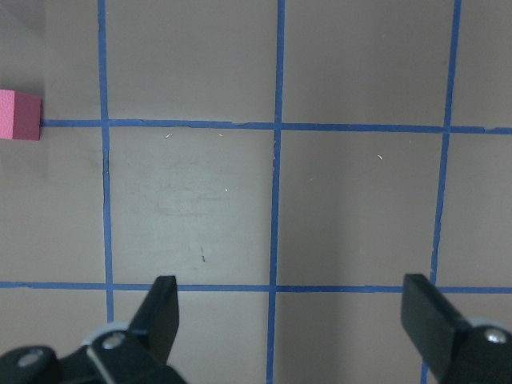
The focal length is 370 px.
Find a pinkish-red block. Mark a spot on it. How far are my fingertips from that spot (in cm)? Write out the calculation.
Where the fingertips would meet: pixel (289, 281), depth ~ 15.9 cm
Pinkish-red block: pixel (20, 108), depth ~ 46.7 cm
Ahead = object depth - fingertip depth = 46.7 - 15.9 = 30.8 cm
Right of the fingertips ~ -31.5 cm
Down from the fingertips ~ -14.2 cm
Straight-line distance = sqrt(ahead**2 + right**2 + down**2) = sqrt(30.8**2 + (-31.5)**2 + (-14.2)**2) = 46.3 cm
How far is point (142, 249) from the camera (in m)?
0.54
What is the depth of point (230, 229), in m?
0.54
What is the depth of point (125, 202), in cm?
53.2
